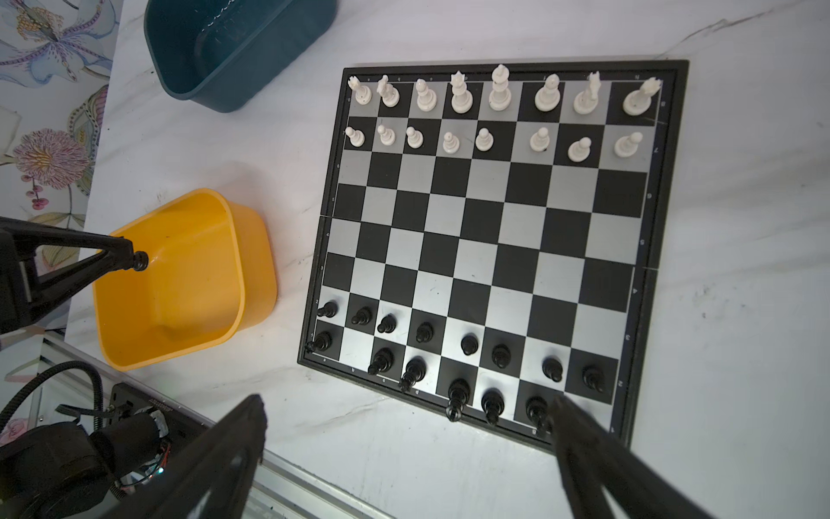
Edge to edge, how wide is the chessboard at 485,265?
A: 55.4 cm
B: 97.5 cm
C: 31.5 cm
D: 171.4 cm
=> C
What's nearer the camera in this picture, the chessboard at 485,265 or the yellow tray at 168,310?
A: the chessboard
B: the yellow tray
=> A
